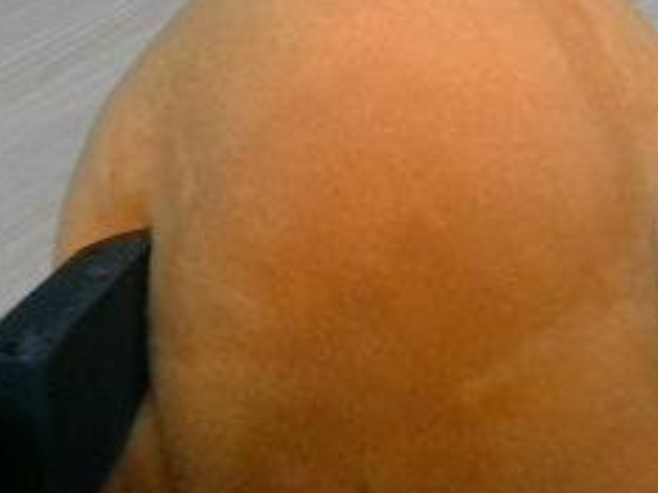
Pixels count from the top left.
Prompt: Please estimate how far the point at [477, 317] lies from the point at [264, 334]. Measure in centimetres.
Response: 2.8

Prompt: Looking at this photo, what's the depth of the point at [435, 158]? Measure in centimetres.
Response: 7.9

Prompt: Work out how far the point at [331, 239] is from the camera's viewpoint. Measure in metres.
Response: 0.078

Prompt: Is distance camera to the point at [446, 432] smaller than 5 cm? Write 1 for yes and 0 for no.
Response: 0

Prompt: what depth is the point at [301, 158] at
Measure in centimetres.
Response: 8.0

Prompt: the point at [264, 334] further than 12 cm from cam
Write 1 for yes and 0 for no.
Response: 0

